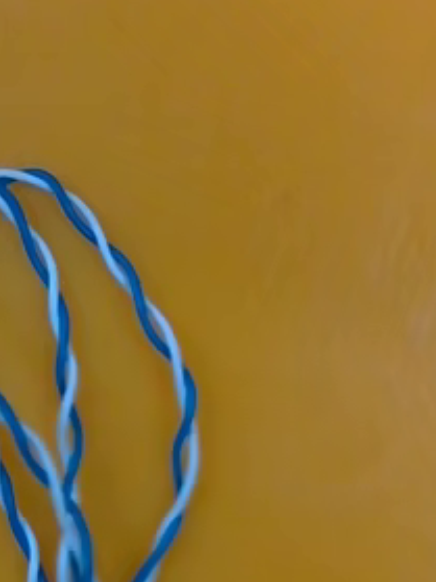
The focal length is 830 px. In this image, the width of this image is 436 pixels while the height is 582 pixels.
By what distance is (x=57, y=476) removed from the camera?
103 millimetres

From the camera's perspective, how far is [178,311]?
10.6 cm

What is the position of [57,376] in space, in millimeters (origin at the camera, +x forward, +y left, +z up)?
(104, 21, -11)

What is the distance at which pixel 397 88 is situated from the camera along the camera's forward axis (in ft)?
0.356

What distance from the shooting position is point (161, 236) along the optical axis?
0.348 feet

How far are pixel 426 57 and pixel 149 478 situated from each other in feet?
0.213

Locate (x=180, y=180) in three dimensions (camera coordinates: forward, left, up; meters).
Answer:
(0.107, 0.005, 0.014)

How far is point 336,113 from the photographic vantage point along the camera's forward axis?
4.26 inches

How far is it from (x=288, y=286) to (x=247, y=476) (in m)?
0.025

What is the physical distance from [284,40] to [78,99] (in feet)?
0.090

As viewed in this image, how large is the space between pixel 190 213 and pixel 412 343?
33 mm

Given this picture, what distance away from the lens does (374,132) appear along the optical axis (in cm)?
10.8

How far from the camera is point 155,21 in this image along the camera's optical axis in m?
0.108

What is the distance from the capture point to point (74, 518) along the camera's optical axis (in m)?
0.103

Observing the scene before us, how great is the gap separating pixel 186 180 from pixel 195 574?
5.1 cm

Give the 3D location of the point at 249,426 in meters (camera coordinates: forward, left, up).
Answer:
(0.105, -0.004, -0.017)

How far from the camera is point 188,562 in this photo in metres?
0.103
